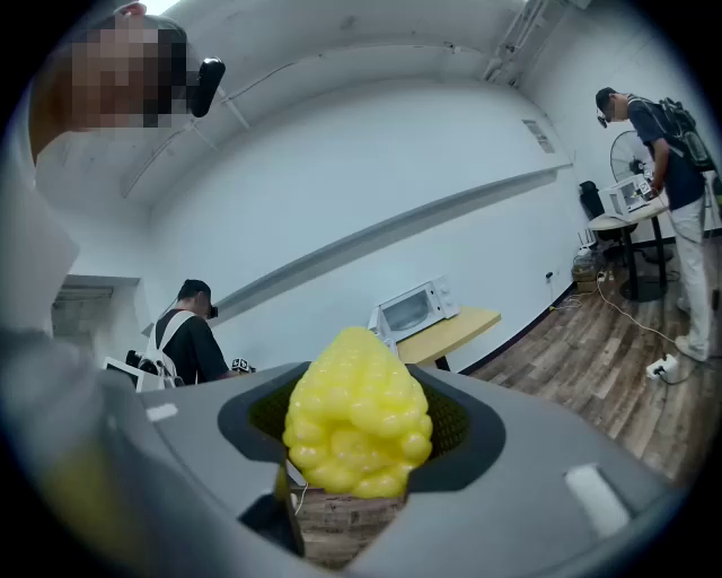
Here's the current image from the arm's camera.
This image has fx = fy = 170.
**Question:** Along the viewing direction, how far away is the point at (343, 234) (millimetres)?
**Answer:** The depth is 1205 mm.

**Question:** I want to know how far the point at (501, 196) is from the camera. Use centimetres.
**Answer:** I'd say 131.4 cm.

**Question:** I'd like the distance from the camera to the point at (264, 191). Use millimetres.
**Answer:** Close to 1241 mm.

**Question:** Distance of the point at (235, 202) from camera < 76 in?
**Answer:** Yep

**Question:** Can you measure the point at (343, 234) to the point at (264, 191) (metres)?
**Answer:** roughly 0.829 m

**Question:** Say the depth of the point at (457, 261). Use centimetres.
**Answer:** The point at (457, 261) sits about 132.7 cm away.

